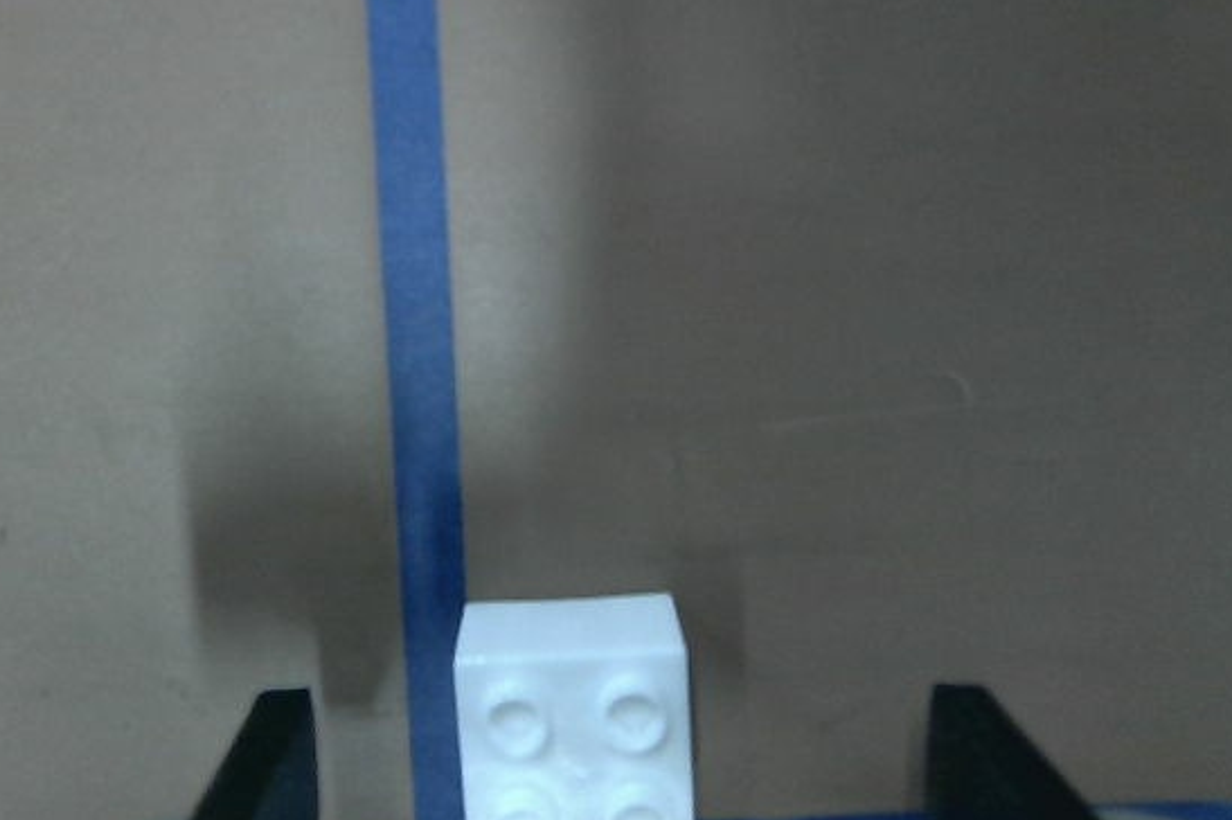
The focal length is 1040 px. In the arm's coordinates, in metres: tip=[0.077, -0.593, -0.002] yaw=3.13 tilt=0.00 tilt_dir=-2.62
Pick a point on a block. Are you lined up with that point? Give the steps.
Block: pixel (573, 694)
Where the gripper would land: (627, 703)
Error right in the image ≈ -0.008 m
Error up in the image ≈ 0.007 m
Image right, in the arm's axes = (cos(yaw), sin(yaw)) = (cos(3.13), sin(3.13)) = (-1.000, 0.012)
Image up, in the arm's axes = (-sin(yaw), cos(yaw)) = (-0.012, -1.000)
Move = error right × image right + error up × image up = -0.008 × (-1.000, 0.012) + 0.007 × (-0.012, -1.000) = (0.008, -0.007) m
Goal = tip + move = (0.077, -0.593) + (0.008, -0.007) = (0.085, -0.600) m
Distance to move = √(0.008² + (-0.007)²) = 0.011 m
Lined up (within 0.02 m)? 0.011 < 0.02, so yes
